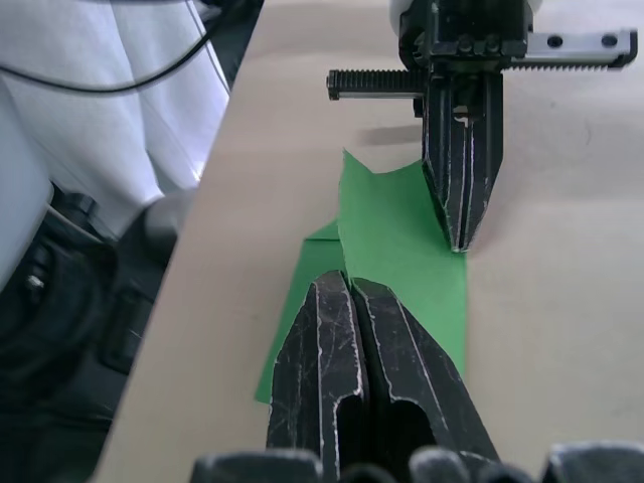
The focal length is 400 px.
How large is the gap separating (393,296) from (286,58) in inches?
9.28

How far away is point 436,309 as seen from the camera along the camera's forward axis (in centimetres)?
14.3

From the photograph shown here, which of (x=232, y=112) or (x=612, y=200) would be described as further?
(x=232, y=112)

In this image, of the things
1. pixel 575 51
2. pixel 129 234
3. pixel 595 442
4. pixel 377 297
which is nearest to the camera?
pixel 377 297

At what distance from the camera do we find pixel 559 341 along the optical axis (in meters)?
0.136

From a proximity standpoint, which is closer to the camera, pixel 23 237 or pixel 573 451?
pixel 573 451

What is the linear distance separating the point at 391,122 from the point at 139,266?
0.720 ft

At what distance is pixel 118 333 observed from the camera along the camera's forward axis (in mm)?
265

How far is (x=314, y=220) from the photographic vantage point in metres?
0.184

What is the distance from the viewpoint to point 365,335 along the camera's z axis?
0.225 ft

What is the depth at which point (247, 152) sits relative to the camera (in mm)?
222

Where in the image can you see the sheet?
(404,243)

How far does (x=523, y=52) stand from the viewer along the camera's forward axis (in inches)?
5.63

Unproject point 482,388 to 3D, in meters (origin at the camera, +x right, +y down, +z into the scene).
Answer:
(0.054, 0.050, 0.132)

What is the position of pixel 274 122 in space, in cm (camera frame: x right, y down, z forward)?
(-2.9, -6.9, 23.2)

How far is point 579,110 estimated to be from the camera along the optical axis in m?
0.193

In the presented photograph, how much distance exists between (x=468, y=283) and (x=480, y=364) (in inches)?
1.23

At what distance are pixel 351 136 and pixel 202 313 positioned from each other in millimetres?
118
